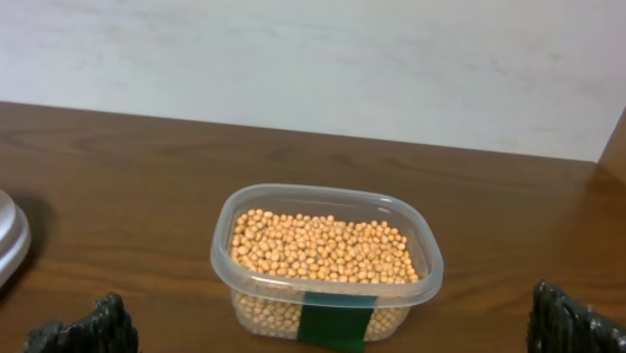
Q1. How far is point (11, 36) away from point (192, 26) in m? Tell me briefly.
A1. Roughly 0.236 m.

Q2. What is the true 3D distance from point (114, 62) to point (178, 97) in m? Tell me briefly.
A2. Just about 0.094 m.

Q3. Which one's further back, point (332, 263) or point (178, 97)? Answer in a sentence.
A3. It would be point (178, 97).

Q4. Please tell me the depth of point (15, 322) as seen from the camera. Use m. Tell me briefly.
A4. Roughly 0.275 m from the viewpoint.

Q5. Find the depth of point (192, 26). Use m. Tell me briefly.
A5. Depth: 0.544 m.

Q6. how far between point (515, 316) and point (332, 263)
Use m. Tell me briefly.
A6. Roughly 0.179 m.

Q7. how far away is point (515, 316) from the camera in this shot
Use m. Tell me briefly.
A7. About 0.336 m from the camera.

